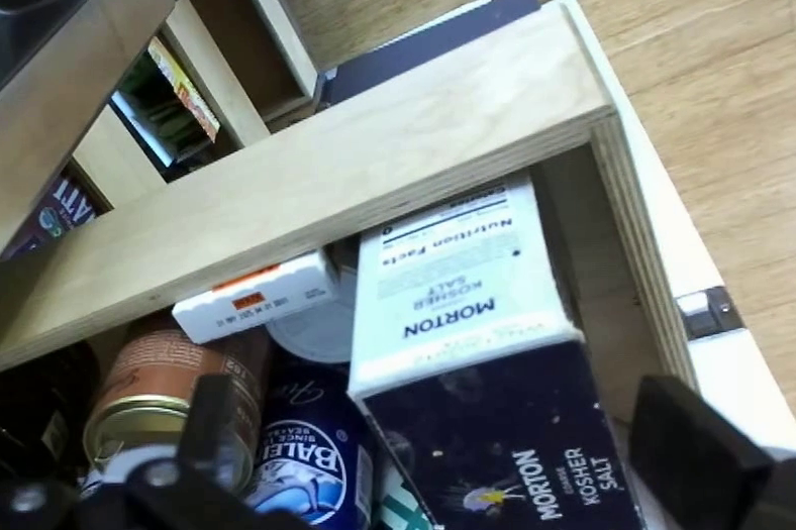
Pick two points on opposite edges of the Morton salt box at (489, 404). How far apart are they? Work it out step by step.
Real size ≈ 6.9 cm
Edge pixels: (383, 440), (592, 371)
Apparent size = √((592 − 383)² + (440 − 371)²) = 220 px
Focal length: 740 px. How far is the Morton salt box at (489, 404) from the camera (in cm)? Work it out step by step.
Depth = focal length × real size ÷ apparent size = 740 × 6.9 ÷ 220 = 23.2 cm
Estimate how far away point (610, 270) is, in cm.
29.8
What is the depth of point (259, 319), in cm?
32.0
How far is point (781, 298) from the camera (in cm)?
179.2
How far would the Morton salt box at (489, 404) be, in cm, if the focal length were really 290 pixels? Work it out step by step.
Depth = focal length × real size ÷ apparent size = 290 × 6.9 ÷ 220 = 9.1 cm
